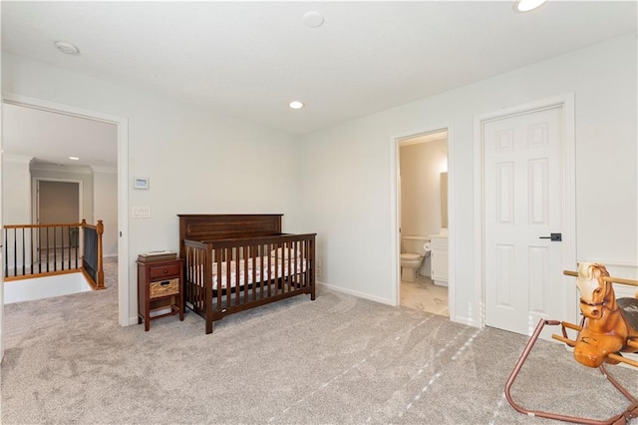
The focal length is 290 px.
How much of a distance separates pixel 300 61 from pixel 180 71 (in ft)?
3.49

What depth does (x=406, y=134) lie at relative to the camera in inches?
128

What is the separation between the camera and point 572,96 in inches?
88.1

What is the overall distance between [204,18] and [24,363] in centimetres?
273

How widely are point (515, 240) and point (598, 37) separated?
162 centimetres

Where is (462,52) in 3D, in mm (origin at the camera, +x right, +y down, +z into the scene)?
(1116, -1248, 2230)

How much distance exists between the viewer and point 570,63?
2.26 metres

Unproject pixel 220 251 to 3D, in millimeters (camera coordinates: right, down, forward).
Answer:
(-947, 380, 2758)

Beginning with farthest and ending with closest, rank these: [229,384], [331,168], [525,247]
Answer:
[331,168] > [525,247] > [229,384]

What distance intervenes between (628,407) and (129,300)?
3767mm

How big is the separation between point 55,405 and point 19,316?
7.31 feet

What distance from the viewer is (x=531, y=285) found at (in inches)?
98.7

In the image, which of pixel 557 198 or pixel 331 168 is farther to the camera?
pixel 331 168

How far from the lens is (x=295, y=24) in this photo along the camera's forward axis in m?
1.89

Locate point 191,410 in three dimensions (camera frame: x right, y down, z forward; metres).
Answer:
(-0.70, 1.10, 1.58)

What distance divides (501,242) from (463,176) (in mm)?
718

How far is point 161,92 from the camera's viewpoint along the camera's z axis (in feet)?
9.68

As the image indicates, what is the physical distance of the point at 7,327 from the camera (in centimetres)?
276

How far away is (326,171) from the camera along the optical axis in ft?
13.7

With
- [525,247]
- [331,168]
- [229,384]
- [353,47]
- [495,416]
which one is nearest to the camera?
[495,416]

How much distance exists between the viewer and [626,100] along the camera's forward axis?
2.04 meters

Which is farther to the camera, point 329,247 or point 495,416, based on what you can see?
point 329,247

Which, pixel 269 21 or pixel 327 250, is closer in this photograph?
pixel 269 21
